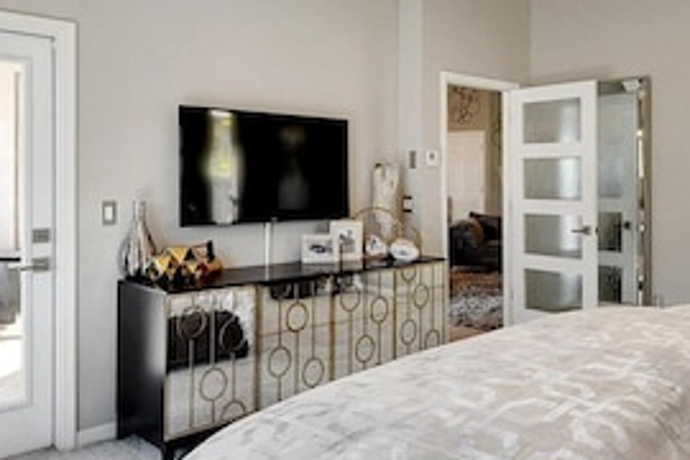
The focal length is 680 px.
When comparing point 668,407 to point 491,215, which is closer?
point 668,407

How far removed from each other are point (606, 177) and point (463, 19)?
1.55 m

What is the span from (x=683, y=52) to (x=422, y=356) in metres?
3.63

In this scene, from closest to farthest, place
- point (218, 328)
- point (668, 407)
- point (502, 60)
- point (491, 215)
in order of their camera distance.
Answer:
1. point (668, 407)
2. point (218, 328)
3. point (502, 60)
4. point (491, 215)

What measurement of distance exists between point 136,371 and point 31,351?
0.46 meters

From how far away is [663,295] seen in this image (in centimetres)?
447

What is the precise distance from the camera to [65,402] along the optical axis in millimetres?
3472

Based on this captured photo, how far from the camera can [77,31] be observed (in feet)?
11.2

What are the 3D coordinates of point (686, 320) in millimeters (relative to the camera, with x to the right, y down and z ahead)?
(1009, 265, 1879)

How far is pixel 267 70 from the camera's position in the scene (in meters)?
4.03

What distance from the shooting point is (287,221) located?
4.11 metres

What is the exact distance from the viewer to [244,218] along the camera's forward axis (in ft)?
12.8

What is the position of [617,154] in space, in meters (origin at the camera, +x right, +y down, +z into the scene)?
(1.98, -0.55, 4.60)

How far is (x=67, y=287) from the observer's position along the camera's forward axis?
3.45 meters

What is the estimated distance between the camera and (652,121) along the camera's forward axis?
446cm

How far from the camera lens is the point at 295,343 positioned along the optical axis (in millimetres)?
3635

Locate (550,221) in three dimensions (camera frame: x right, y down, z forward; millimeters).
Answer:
(1589, -77, 4974)

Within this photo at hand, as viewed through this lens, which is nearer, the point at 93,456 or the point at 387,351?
the point at 93,456

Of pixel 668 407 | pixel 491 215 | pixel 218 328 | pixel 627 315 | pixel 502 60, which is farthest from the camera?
pixel 491 215

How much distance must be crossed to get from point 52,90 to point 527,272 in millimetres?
3422

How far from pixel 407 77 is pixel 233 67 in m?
1.26

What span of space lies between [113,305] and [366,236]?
62.2 inches
